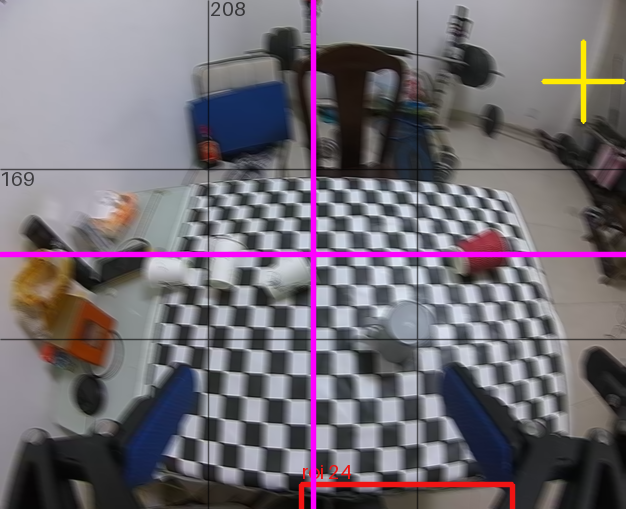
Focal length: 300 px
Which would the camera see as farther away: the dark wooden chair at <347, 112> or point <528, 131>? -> point <528, 131>
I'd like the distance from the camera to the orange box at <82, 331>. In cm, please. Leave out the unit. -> 44.7
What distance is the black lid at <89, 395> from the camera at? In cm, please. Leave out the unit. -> 43.7
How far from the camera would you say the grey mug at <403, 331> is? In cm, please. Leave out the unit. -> 42.5
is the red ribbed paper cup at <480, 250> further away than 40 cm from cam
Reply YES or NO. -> YES.
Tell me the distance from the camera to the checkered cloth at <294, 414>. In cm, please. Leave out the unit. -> 45.1
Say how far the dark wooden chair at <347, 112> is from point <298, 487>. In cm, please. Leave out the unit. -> 119.1
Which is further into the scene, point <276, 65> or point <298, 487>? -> point <276, 65>
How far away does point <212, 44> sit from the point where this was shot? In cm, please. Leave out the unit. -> 123.0
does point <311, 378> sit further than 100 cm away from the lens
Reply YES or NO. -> NO.
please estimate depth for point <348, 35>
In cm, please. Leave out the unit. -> 174.5
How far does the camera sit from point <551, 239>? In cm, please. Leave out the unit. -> 154.1
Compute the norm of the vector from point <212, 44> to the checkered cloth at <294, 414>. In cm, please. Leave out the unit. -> 170.2
